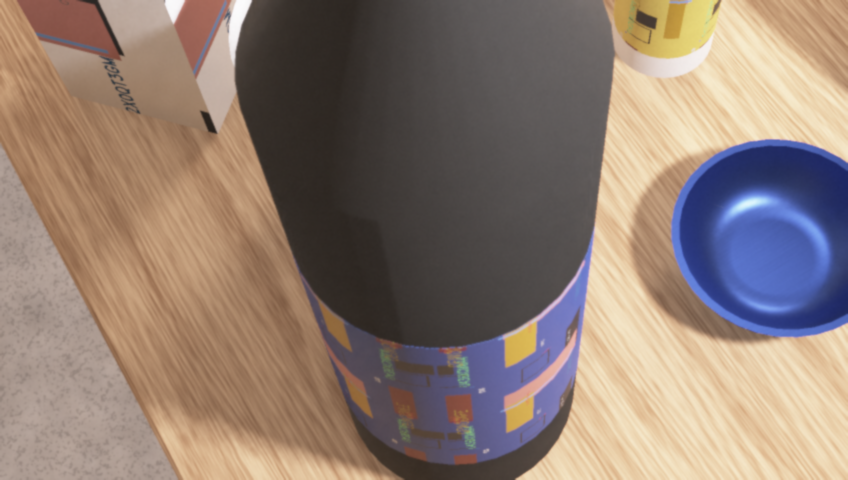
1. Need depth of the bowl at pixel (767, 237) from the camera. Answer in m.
0.537 meters
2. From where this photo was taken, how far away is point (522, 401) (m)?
0.426 meters
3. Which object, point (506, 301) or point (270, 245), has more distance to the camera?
point (270, 245)
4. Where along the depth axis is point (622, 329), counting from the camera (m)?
0.528 meters
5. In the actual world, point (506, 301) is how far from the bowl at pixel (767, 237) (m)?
0.224 meters
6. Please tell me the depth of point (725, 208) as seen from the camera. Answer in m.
0.540 meters
